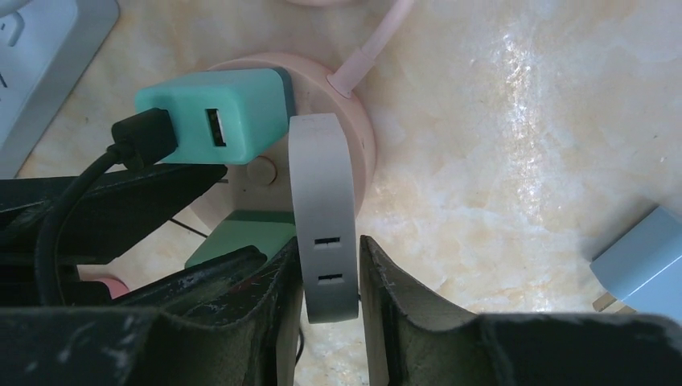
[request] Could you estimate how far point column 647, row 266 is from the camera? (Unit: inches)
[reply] approx. 5.9 in
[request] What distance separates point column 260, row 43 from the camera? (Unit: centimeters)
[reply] approx. 16.8 cm
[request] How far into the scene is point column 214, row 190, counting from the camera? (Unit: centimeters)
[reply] approx. 17.8 cm
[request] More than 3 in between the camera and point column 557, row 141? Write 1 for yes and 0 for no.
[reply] 1
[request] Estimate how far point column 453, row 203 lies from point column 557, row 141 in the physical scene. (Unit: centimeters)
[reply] approx. 5.5 cm
